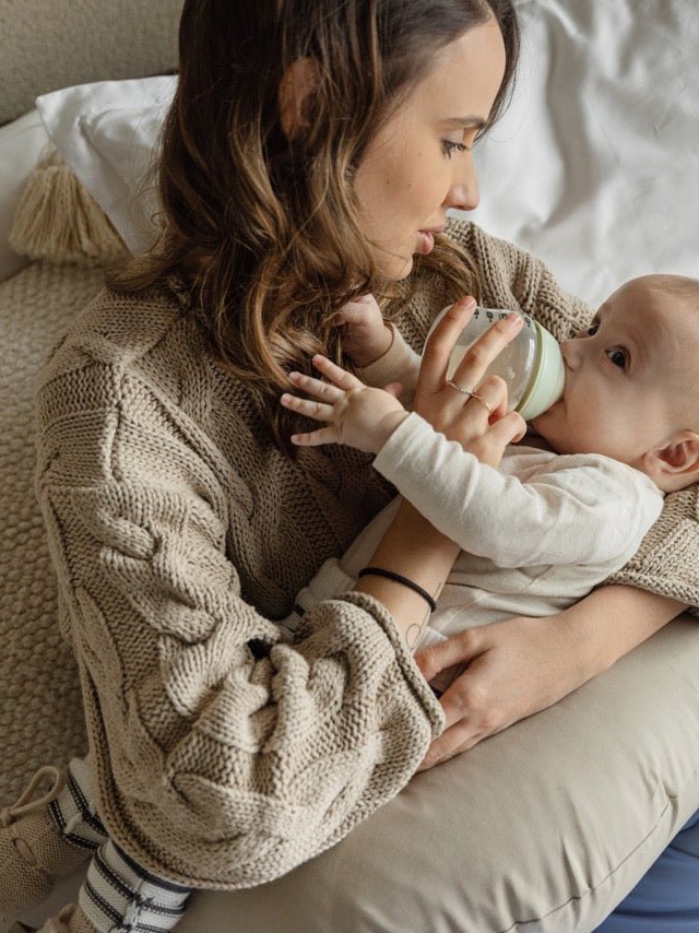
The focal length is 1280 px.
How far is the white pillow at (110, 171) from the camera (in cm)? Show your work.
Opposite edges: (134, 79), (134, 255)
Physical size ≈ 19.0 cm
Apparent size = 255 − 79 = 176 px
Depth = focal length × physical size / apparent size = 1280 × 19.0 / 176 = 138.2 cm
